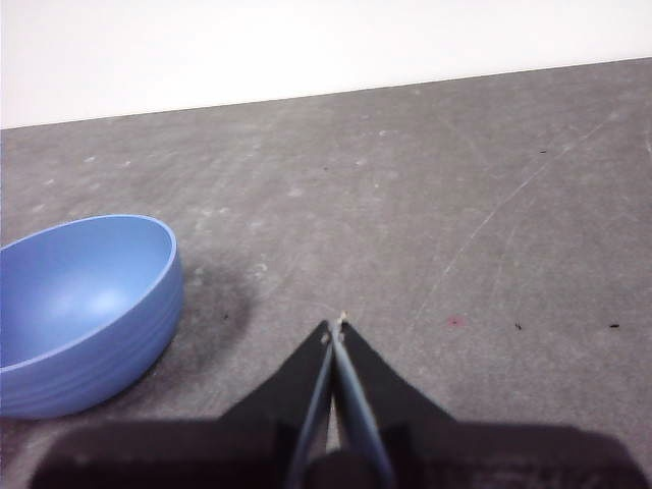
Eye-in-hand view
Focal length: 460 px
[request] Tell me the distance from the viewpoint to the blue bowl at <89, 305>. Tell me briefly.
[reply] Approximately 13.5 in.
